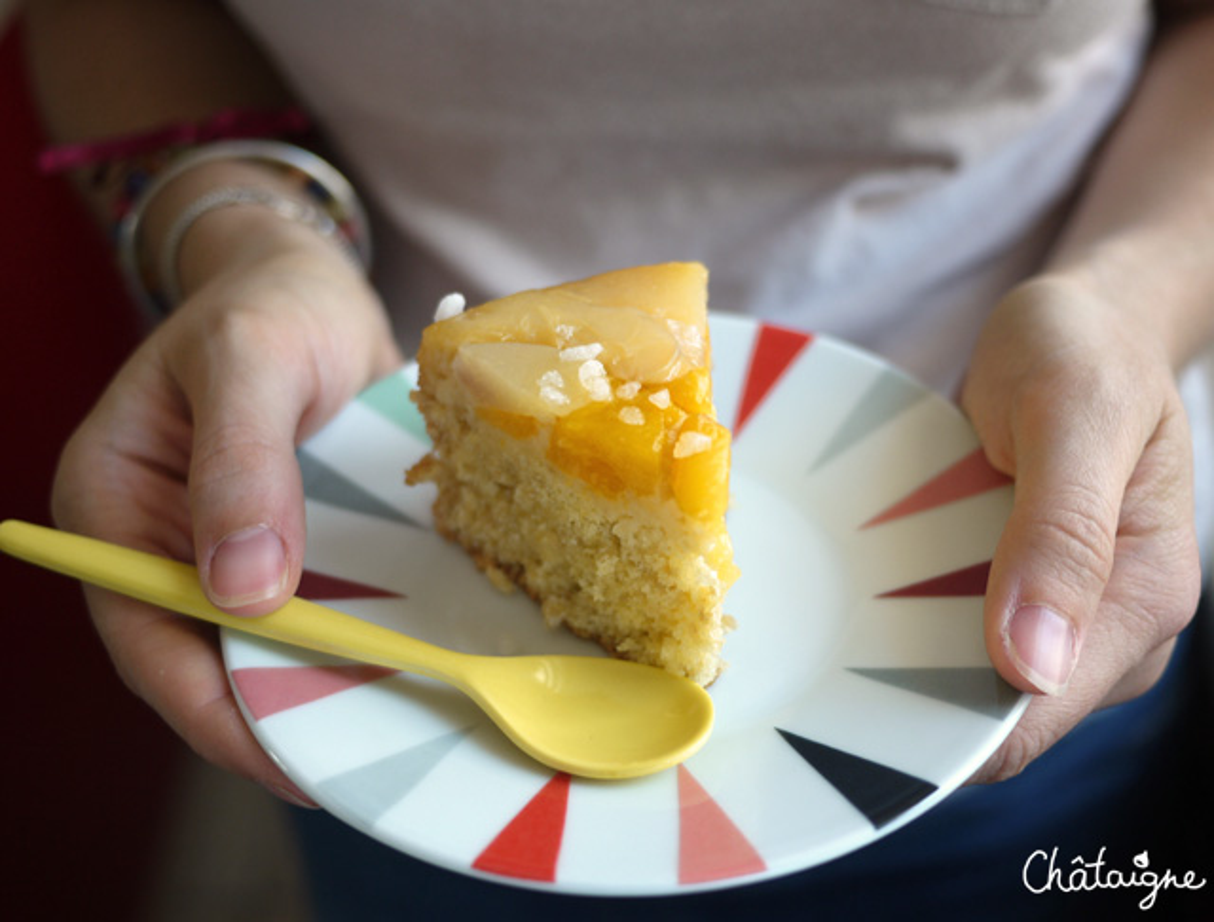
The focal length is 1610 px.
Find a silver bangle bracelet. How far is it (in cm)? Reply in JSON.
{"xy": [268, 154], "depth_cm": 47.4}
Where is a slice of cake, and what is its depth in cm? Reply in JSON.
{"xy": [590, 458], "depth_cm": 34.2}
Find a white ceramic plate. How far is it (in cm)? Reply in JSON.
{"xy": [788, 691], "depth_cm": 33.9}
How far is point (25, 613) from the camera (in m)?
0.55
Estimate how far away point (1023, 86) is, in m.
0.43
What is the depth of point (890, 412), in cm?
40.0
